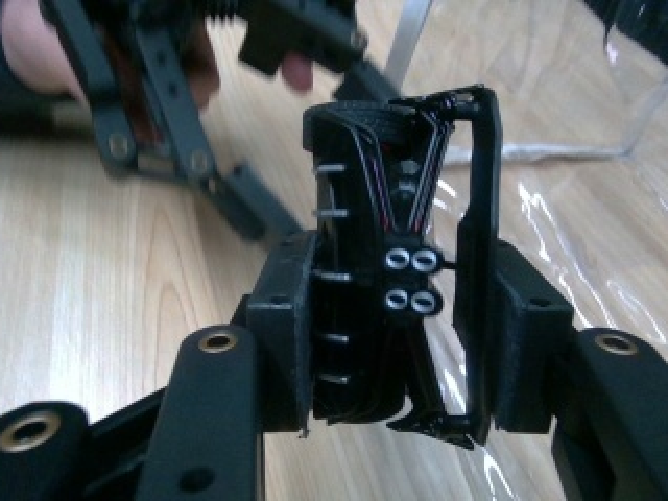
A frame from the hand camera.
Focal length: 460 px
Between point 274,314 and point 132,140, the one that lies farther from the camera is point 132,140.
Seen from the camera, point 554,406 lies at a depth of 2.9 inches.
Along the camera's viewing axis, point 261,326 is 2.9 inches out.
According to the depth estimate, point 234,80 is 12.8 inches from the camera.
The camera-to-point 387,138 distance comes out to 3.4 inches.
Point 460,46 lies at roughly 16.0 inches from the camera.
